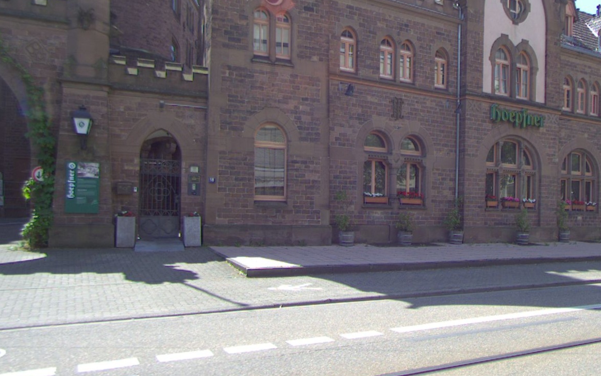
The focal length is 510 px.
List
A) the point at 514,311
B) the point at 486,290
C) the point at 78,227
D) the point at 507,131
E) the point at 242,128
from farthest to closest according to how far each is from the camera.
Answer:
the point at 507,131, the point at 242,128, the point at 78,227, the point at 486,290, the point at 514,311

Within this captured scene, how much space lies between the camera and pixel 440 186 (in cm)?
1788

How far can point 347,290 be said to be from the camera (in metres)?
8.93

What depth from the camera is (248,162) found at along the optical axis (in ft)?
49.0

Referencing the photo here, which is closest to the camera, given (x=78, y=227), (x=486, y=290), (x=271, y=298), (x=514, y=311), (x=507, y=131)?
(x=514, y=311)

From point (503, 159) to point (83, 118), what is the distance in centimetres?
1440

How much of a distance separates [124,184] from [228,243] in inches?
122

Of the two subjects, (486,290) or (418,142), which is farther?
(418,142)

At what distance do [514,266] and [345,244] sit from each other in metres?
4.78

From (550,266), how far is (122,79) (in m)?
12.5

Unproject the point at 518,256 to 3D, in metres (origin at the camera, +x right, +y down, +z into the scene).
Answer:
(6.33, 1.88, 14.01)

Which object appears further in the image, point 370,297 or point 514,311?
point 370,297

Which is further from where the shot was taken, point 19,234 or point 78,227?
point 19,234

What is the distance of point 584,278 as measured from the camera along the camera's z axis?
11.3 metres

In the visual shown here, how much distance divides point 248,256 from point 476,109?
10.8 m

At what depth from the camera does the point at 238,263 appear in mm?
11012

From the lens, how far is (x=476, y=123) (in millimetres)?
18145

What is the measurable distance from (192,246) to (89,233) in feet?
8.25

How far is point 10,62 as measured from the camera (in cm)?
1367

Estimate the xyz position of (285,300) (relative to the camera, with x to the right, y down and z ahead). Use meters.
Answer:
(-0.23, 1.77, 8.33)

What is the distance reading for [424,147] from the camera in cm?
1770

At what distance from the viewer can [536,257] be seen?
47.0ft

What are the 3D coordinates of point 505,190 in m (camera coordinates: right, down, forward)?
(8.06, 0.06, 19.15)
